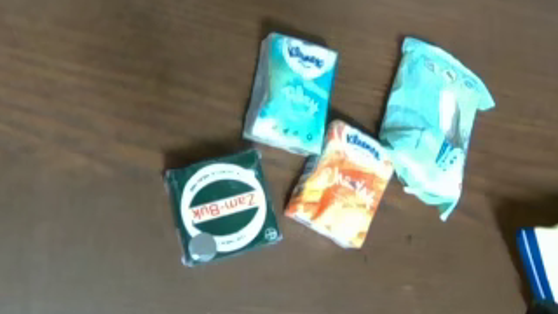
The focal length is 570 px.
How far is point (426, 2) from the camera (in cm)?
45.5
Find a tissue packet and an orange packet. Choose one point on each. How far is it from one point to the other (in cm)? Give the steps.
Tissue packet: pixel (436, 98), depth ≈ 39.9 cm
Orange packet: pixel (344, 182), depth ≈ 37.5 cm
Gap across the image ≈ 9.0 cm
Depth gap = 39.9 − 37.5 = 2.4 cm
Distance = √(gap across the image² + depth gap²) = √(9.0² + 2.4²) = 9.3 cm
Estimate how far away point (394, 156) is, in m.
0.38
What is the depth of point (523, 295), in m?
0.42
